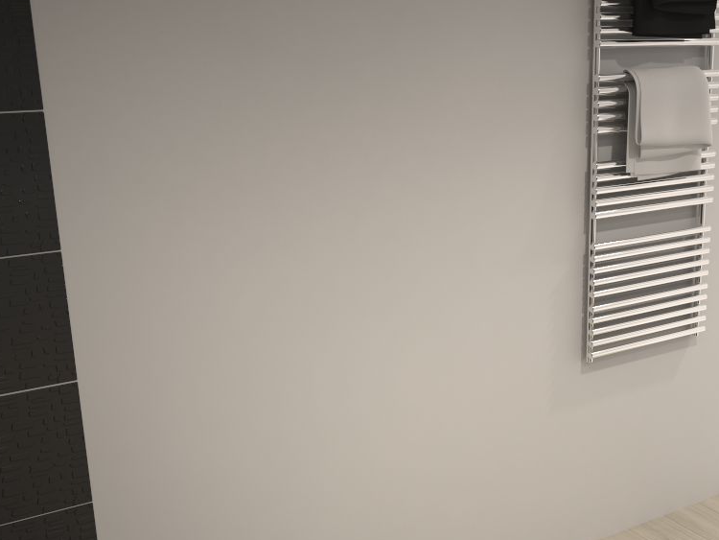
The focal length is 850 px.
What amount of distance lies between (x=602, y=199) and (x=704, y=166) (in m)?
0.40

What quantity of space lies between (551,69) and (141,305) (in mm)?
1217

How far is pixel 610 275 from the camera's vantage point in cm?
247

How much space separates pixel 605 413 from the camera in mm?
2568

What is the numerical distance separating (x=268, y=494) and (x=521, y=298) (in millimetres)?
854

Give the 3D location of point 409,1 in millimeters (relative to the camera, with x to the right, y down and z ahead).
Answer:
(119, -634, 2012)

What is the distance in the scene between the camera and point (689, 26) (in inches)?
91.6

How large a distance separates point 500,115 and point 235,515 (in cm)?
120

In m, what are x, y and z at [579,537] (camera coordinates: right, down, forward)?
(0.68, 0.83, 2.61)

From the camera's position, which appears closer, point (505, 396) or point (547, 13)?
point (547, 13)

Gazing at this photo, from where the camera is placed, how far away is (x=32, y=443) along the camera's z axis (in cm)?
179

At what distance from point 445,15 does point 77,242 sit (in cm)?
101

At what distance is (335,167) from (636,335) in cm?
110

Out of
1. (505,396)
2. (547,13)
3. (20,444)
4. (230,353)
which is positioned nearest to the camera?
(20,444)

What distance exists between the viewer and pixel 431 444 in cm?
228

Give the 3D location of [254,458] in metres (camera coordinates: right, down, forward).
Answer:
(-0.25, 0.45, 2.04)

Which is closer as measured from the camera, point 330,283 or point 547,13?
point 330,283

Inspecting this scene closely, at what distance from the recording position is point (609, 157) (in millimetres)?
2389

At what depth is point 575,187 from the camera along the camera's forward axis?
92.6 inches

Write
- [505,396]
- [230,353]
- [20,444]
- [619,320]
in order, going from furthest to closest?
[619,320] > [505,396] > [230,353] > [20,444]

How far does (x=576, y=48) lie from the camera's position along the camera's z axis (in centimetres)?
227

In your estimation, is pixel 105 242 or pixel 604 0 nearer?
pixel 105 242

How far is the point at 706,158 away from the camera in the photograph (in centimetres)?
254
